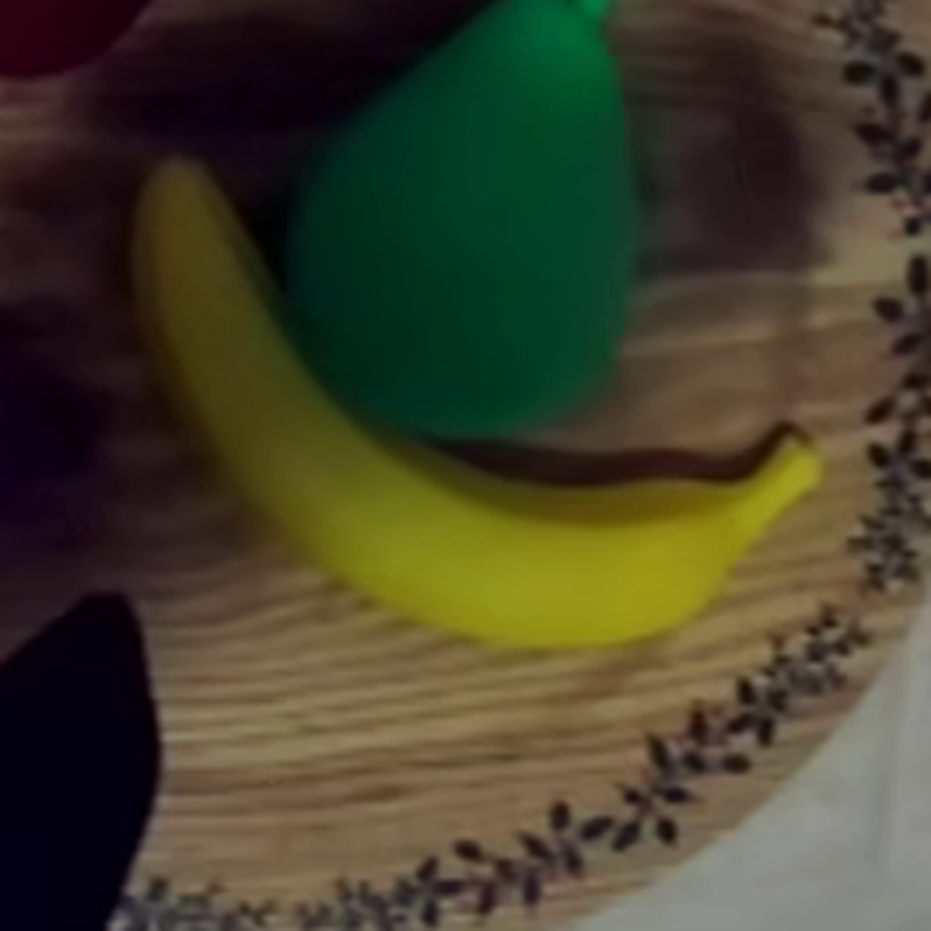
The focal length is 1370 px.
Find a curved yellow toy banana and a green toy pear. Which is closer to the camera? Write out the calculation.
Curved yellow toy banana: pixel (512, 561), depth ≈ 26.3 cm
Green toy pear: pixel (463, 232), depth ≈ 23.5 cm
Depths: 23.5 < 26.3
Closer to the camera: green toy pear
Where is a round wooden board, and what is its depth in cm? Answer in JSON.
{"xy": [432, 789], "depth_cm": 30.3}
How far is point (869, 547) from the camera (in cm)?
31.1
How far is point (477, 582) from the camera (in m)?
0.262
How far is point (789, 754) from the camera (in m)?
0.317
